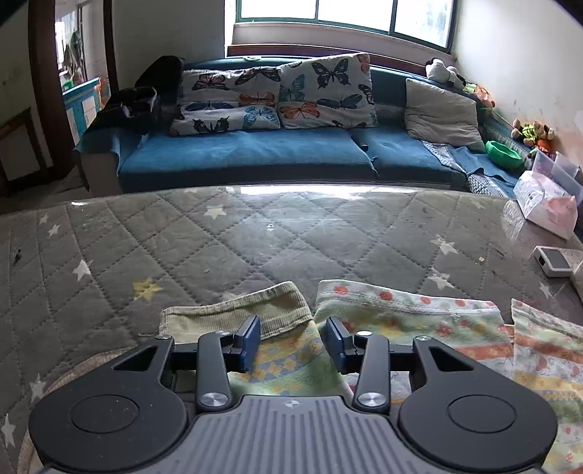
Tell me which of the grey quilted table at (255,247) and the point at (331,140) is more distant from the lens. point at (331,140)
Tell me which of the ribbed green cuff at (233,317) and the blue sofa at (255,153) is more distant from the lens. blue sofa
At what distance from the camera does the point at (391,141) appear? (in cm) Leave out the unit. 130.4
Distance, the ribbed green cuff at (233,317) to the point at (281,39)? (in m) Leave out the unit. 2.357
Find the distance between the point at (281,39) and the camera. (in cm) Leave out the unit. 168.7
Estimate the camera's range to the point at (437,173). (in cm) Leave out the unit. 113.6
